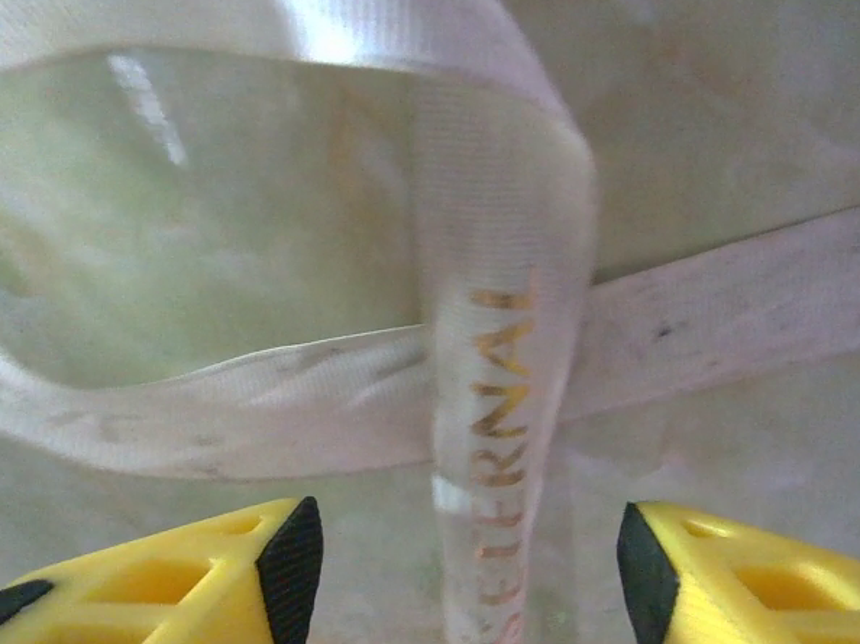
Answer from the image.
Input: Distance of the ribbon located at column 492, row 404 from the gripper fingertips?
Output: approx. 17 millimetres
